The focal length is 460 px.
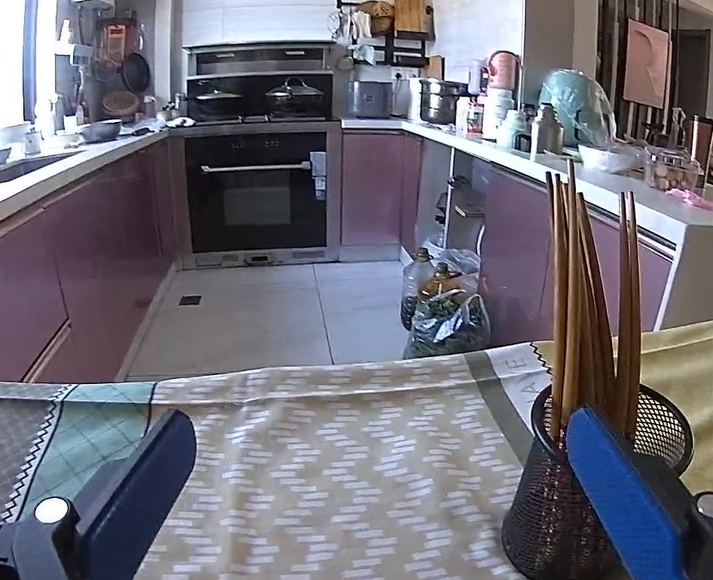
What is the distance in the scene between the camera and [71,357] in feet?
3.472

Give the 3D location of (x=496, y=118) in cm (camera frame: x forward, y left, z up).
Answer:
(172.4, -56.1, 69.2)

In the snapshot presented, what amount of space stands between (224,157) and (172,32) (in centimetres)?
99.0

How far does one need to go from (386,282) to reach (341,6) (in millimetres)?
1723

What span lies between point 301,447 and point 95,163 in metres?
1.317

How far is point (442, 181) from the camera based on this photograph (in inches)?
75.73

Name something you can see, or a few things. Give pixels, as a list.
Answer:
- mesh holder (557, 515)

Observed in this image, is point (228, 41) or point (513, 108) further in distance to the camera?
point (228, 41)

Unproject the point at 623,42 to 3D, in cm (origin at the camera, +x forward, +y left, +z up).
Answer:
(280.3, -207.1, 193.6)

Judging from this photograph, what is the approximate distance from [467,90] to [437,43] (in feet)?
2.843

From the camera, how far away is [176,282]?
231.8 cm

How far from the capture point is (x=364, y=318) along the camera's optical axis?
2.014m

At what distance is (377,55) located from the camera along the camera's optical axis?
2.608 m

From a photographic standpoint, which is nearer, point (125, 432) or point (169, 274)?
point (125, 432)

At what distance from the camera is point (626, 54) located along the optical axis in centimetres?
281.4

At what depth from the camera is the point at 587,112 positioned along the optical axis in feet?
4.870

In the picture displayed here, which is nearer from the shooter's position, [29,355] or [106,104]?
[29,355]

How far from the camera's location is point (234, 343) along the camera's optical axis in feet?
5.933
